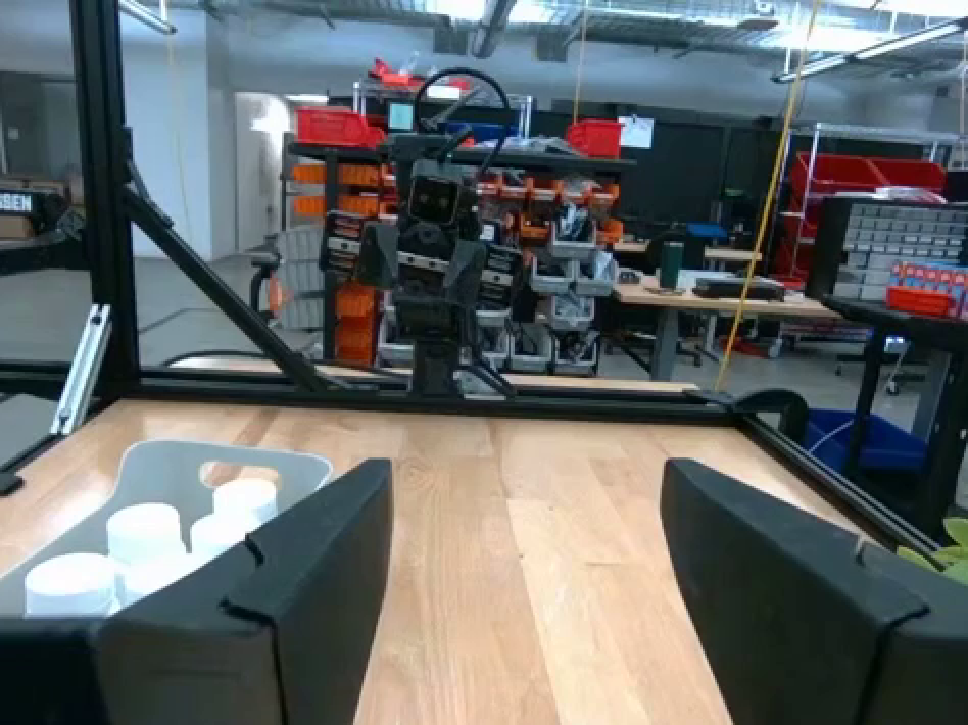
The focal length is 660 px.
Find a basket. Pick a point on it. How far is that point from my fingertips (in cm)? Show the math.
Where the fingertips would meet: pixel (523, 482), depth: about 10.9 cm
Basket: pixel (595, 133), depth: about 230.3 cm
Forward = object depth - fingertip depth = 230.3 - 10.9 = 219.4 cm
Right of the fingertips: about 46.5 cm
Down from the fingertips: about -85.0 cm
Total distance = sqrt(forward^2 + right^2 + down^2) = sqrt(219.4^2 + 46.5^2 + (-85.0)^2) = 239.8 cm
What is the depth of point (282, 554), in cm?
6.9
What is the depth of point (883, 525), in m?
0.537
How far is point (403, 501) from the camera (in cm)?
55.0
